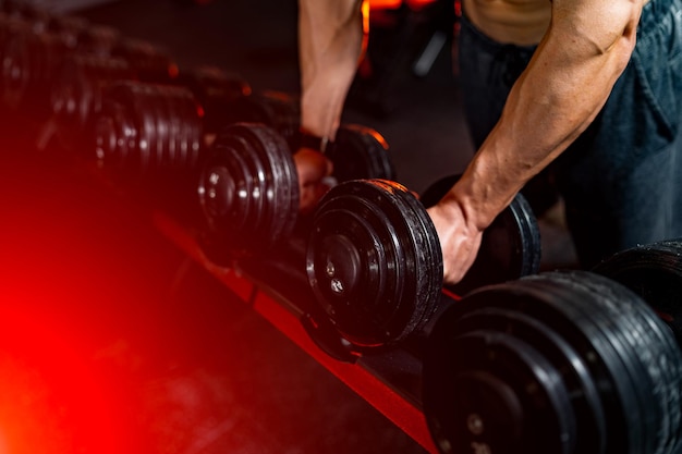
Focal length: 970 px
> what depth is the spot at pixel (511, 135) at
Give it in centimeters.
~107.9 cm
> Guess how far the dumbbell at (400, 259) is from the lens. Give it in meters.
~1.084 m
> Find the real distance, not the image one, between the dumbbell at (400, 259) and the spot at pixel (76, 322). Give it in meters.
~0.666 m
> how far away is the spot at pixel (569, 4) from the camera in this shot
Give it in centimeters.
~99.6 cm
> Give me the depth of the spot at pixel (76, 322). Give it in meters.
~1.527 m
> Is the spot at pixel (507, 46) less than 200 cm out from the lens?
yes
